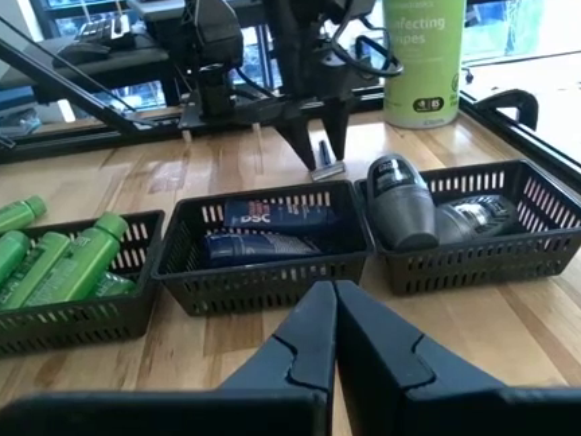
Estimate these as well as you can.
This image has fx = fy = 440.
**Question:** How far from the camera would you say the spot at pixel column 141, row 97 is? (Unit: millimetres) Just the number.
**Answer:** 1037

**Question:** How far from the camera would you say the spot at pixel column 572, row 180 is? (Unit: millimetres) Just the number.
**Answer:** 431

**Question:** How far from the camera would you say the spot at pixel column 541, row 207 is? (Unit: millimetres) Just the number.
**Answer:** 348

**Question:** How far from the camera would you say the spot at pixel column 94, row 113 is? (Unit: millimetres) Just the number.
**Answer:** 643

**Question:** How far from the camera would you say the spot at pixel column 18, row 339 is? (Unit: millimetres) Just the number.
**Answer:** 304

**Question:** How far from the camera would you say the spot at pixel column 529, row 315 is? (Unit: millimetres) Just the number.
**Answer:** 295

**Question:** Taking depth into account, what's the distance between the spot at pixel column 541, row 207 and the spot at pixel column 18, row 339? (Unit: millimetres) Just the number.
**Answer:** 405

